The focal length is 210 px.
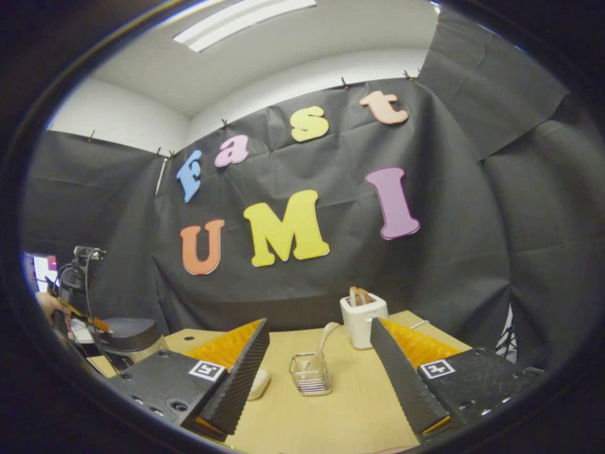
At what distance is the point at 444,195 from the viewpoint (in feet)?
2.20

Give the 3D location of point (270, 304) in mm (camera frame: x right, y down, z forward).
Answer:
(-140, 366, 809)

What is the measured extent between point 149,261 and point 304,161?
3.545 feet

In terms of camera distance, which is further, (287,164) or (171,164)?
(171,164)

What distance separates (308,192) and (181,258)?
78.0 cm

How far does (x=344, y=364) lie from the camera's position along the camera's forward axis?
430 mm

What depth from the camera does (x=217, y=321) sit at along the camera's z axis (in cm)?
86.9

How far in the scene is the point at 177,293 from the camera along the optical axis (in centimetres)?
95.4

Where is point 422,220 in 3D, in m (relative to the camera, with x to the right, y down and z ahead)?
(0.450, -0.039, 0.692)

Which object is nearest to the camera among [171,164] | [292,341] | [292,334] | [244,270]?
[292,341]

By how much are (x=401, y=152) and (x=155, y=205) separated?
4.745 ft

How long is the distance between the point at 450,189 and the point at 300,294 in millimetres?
771

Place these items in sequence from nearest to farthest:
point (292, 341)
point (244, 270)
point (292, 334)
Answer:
point (292, 341)
point (292, 334)
point (244, 270)

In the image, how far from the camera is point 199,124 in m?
1.74

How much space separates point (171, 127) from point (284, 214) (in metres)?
1.87

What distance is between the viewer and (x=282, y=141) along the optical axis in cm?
98.6

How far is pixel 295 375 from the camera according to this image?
0.31 meters

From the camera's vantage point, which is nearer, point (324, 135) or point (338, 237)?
point (338, 237)

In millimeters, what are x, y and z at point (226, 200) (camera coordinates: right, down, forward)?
(-382, -156, 994)

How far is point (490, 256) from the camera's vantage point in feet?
1.83

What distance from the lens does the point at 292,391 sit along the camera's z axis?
1.072 feet

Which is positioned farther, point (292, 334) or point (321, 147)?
point (321, 147)

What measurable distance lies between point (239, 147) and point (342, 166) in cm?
62.0
